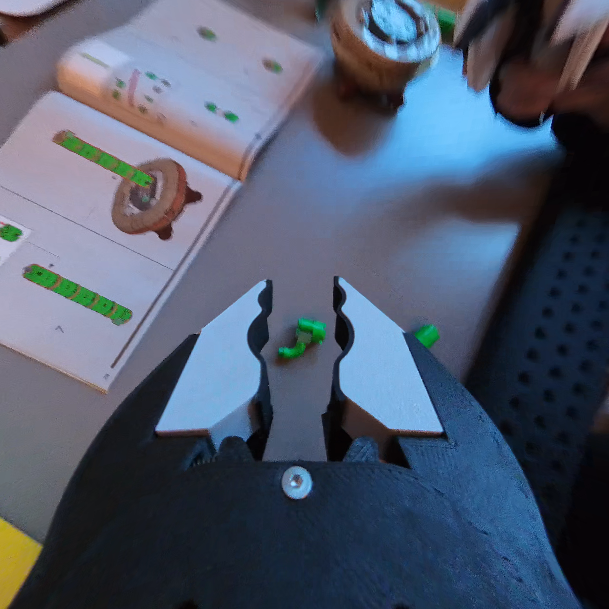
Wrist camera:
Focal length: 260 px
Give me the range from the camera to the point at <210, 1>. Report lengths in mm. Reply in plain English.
Relative to the camera, the point at <210, 1> sits at a depth of 275 mm.
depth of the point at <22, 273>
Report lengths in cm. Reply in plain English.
The range from the camera to the point at <22, 273> is 18.6 cm.
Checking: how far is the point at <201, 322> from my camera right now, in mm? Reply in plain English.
The distance between the lens and the point at <201, 322> is 197 mm.
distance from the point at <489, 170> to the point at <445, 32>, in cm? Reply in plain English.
The straight-line distance between the point at <489, 170> and the point at <445, 32> is 19.2 cm.
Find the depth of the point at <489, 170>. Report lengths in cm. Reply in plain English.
The depth of the point at <489, 170> is 27.5 cm.
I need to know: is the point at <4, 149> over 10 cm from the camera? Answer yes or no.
Yes.
